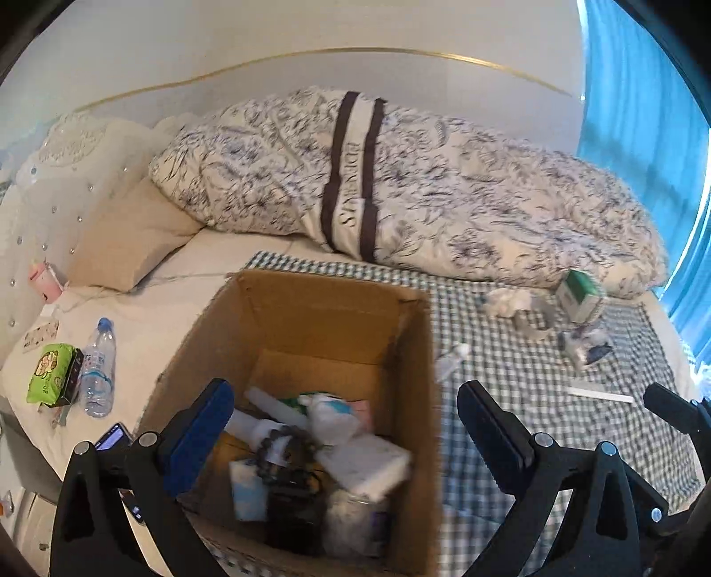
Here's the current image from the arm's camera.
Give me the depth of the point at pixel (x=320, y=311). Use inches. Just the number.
12.8
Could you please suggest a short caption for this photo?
Robot grippers over a bed with assorted items
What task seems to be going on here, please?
Sorting or packing items
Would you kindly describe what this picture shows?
Two dark grippers reach over a bed where an open cardboard box holds assorted items, with a water bottle, a phone and other small things lying around it and a rolled floral quilt behind.
